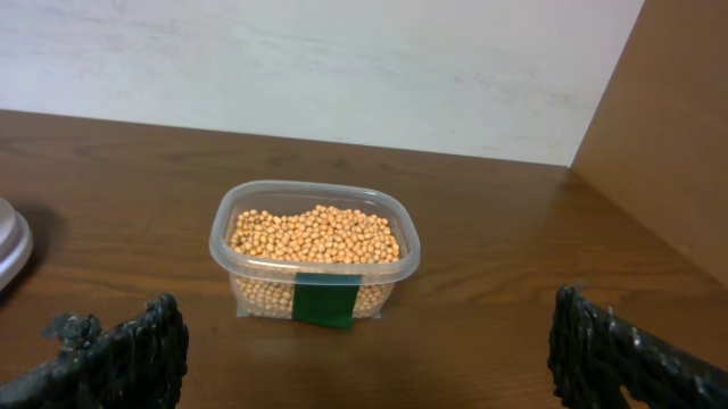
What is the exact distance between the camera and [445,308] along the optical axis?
33.5cm

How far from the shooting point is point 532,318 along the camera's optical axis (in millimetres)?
339

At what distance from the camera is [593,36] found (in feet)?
1.99

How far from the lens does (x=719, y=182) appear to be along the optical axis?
477mm

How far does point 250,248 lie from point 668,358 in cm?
26.8

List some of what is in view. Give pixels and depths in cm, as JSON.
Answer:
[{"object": "tub", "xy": [313, 189], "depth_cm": 34.3}, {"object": "wall", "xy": [342, 57], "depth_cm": 55.7}, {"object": "beans", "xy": [315, 238], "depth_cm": 31.3}]

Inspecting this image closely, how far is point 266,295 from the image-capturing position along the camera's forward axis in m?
0.27

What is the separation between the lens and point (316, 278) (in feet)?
0.83

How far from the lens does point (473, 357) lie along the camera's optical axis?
294 millimetres

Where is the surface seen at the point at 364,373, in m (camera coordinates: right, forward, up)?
(0.003, 0.269, -0.125)

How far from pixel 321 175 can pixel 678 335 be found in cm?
43.1

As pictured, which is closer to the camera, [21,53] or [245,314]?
[245,314]

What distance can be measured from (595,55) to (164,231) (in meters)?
0.71

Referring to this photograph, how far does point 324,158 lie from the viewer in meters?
0.57

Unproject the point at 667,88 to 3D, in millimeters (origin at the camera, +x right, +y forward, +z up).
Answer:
(464, 553, 173)

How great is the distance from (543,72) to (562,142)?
15.2 cm

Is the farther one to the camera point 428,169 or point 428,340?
point 428,169

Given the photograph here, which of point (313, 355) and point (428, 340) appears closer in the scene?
point (313, 355)
